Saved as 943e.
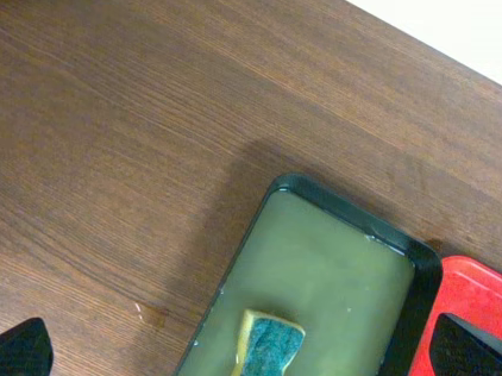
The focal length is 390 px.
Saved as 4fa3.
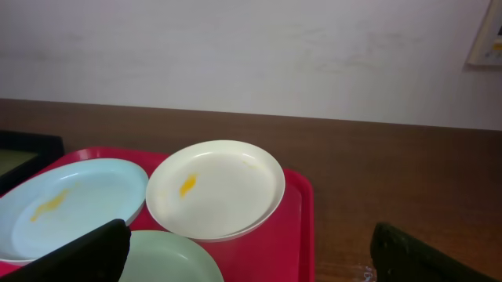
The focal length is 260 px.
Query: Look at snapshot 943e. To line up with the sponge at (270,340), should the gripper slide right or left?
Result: Right
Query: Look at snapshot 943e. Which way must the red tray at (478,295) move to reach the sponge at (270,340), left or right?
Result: Left
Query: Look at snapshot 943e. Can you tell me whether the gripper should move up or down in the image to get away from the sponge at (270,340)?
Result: Up
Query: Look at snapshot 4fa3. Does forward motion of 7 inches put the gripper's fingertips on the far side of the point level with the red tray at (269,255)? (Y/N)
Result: Y
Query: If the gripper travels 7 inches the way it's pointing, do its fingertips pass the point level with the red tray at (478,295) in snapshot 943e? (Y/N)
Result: N
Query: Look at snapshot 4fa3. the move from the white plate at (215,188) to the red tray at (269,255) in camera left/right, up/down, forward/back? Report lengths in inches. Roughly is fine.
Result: Right by 3 inches, down by 2 inches and back by 3 inches
